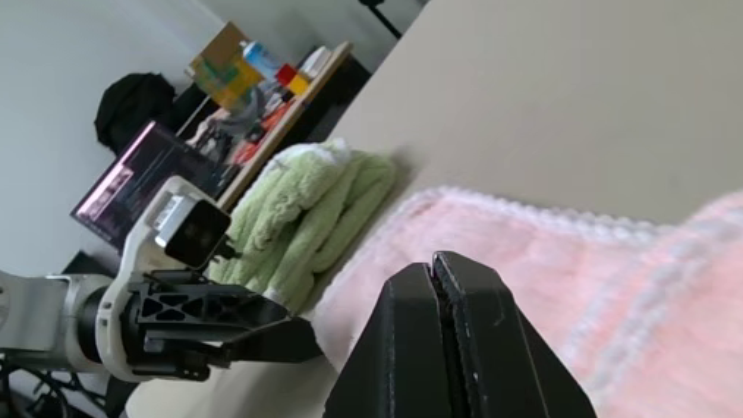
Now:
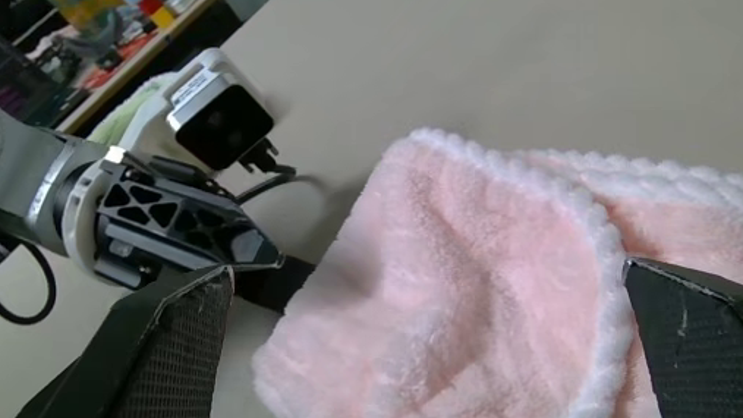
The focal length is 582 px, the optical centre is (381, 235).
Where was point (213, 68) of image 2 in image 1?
moved
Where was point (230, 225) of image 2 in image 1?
moved
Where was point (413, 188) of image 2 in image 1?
moved
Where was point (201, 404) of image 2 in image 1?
on the gripper
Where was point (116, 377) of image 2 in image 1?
on the gripper
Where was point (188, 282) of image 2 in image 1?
on the gripper
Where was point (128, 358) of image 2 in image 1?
on the gripper
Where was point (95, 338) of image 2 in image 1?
on the gripper
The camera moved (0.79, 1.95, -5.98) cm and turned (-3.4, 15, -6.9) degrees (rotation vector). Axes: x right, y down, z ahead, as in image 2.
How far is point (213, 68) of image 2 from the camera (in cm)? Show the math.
In image 1: it moved, so can't triangulate
Depth ~ 27.0 cm
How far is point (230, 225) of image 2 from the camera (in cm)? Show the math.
In image 1: it moved, so can't triangulate
Depth ~ 20.8 cm
